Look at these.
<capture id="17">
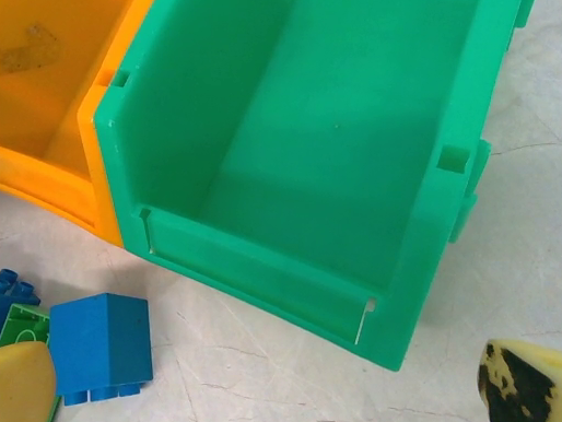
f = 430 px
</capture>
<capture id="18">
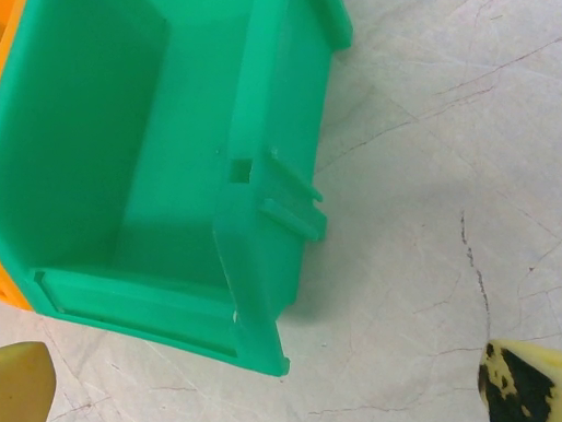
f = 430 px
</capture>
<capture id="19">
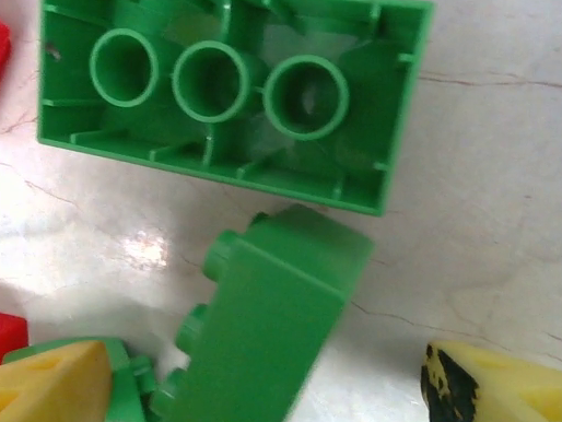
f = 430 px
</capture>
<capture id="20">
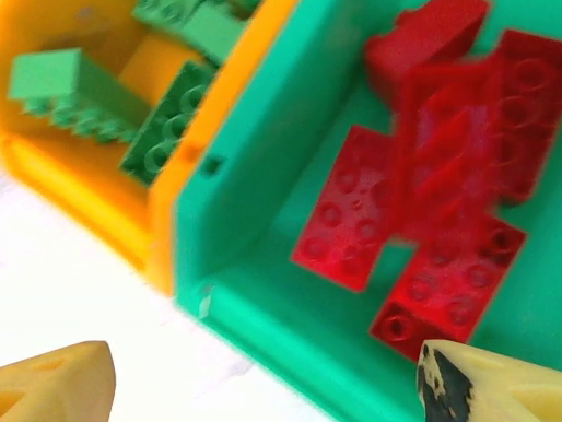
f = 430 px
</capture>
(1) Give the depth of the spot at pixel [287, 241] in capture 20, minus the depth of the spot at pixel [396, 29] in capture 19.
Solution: 127mm
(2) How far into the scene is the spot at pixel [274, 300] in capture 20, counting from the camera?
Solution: 177mm
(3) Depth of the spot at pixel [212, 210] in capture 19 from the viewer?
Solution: 98mm
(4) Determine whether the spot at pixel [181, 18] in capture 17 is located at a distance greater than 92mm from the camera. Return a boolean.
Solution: true
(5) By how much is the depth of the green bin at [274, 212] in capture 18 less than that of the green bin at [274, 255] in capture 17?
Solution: 33mm
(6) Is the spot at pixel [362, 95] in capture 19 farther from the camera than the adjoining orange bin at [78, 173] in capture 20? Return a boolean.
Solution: false
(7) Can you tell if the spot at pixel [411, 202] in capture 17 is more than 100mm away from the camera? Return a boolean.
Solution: true
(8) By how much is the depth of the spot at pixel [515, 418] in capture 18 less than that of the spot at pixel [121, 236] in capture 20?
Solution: 93mm
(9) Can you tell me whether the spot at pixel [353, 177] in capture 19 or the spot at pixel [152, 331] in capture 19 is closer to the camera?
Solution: the spot at pixel [353, 177] in capture 19
